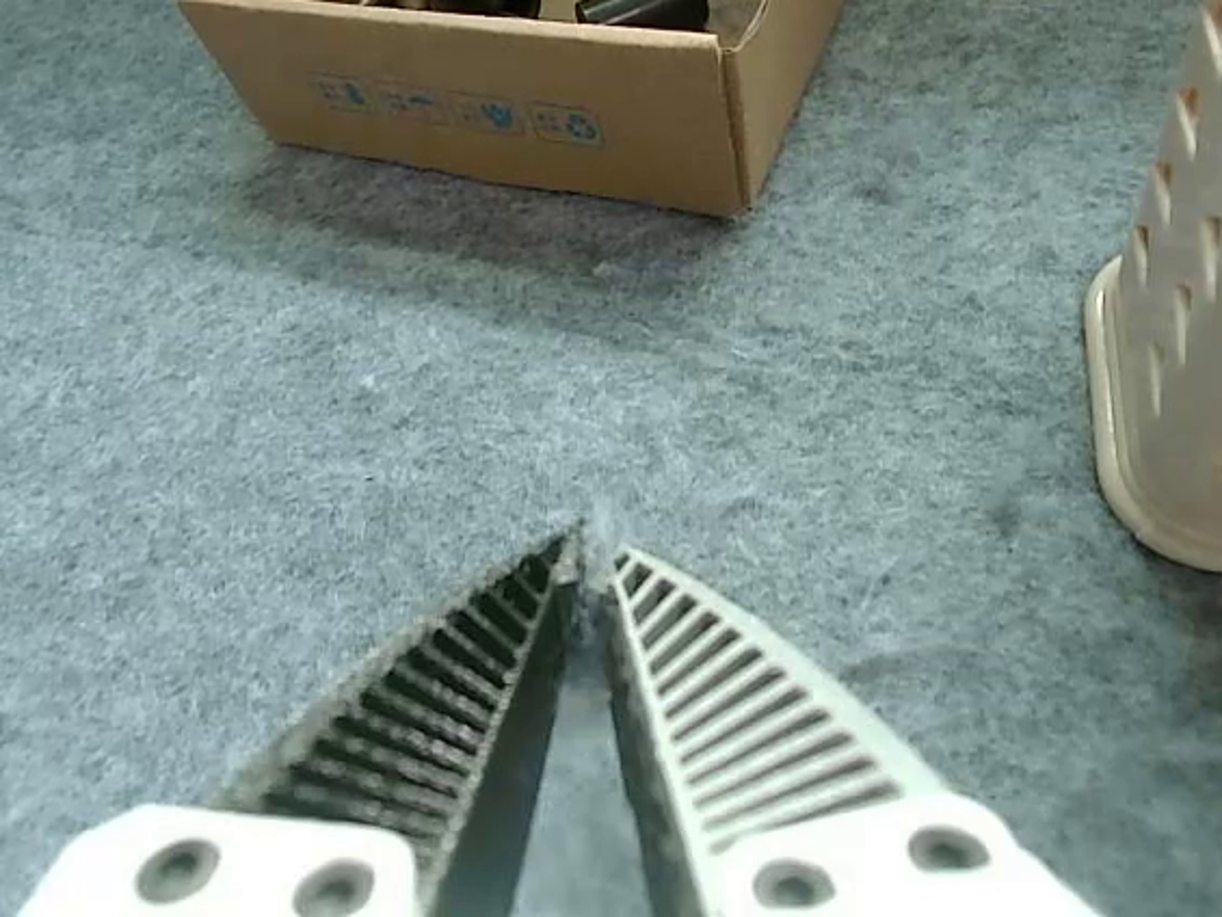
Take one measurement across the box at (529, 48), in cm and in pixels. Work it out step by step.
True span ≈ 16.3 cm
Edges: (206, 48), (825, 48)
Span in pixels = 825 - 206 = 619 px
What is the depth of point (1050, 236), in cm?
21.8
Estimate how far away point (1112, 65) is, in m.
0.24
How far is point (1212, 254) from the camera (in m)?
0.14
